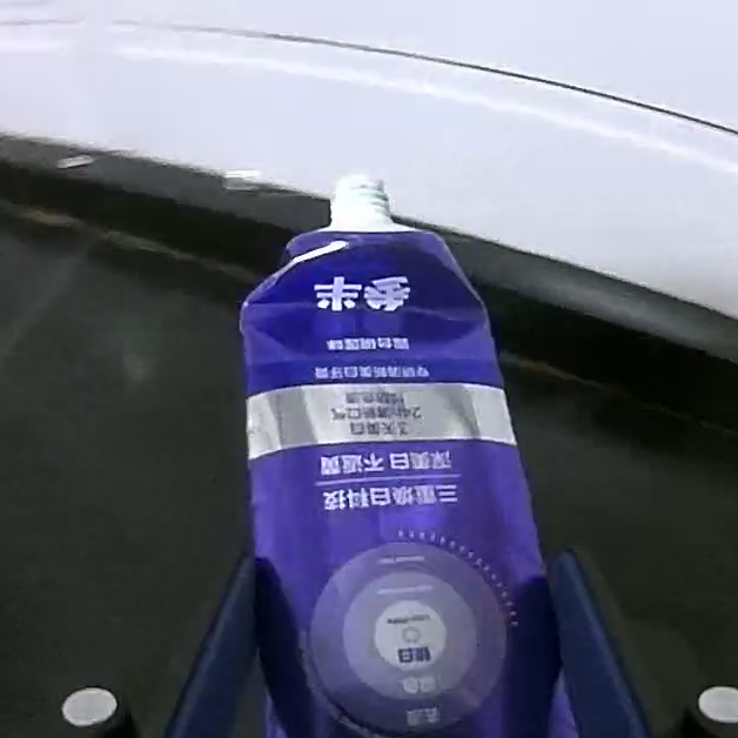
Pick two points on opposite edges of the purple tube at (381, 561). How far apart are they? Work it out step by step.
Actual size ≈ 4.7 cm
Edge pixels: (261, 583), (535, 533)
Size in the image = √((535 − 261)² + (583 − 533)²) = 279 px
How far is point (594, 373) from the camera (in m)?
0.258
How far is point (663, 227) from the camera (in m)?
0.212
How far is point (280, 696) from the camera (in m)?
0.109
